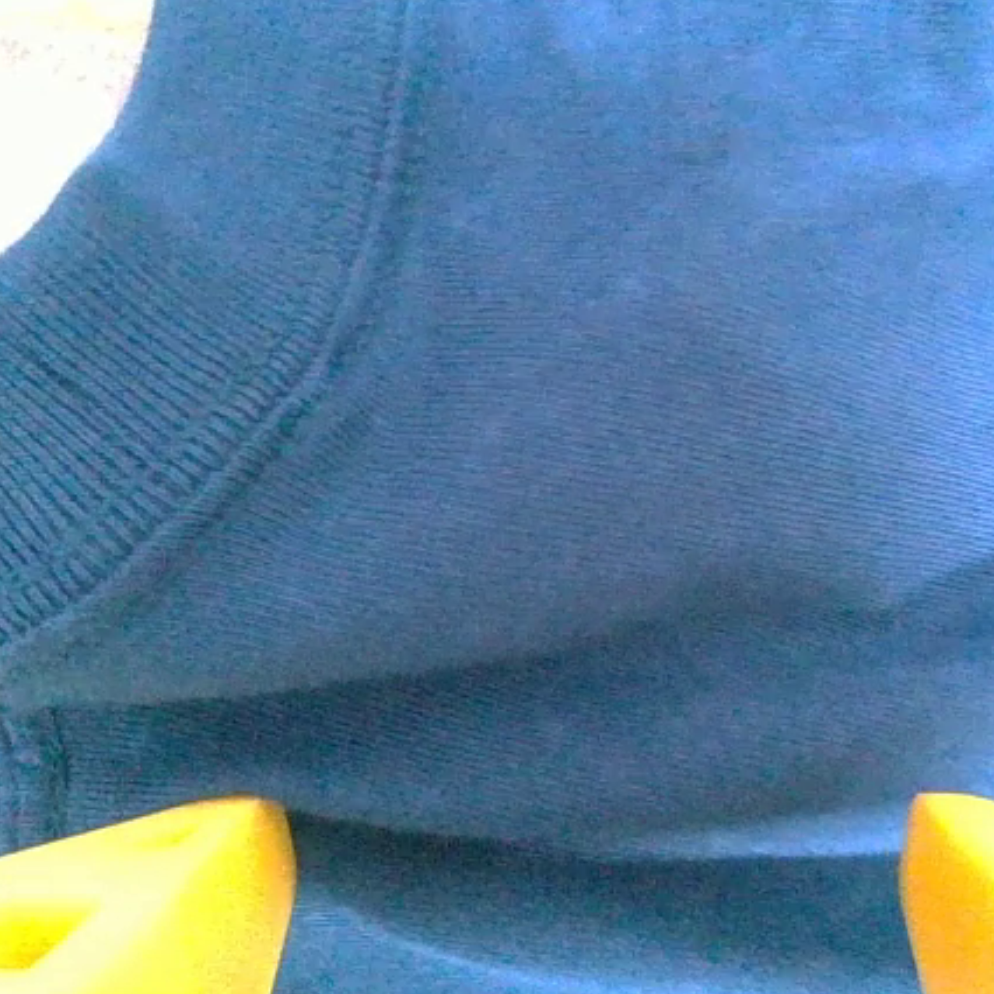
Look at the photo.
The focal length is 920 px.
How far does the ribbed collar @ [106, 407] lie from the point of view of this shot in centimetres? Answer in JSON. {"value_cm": 8.9}
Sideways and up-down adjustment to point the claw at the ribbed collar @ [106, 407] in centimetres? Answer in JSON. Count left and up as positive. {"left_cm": 4.8, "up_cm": 4.2}
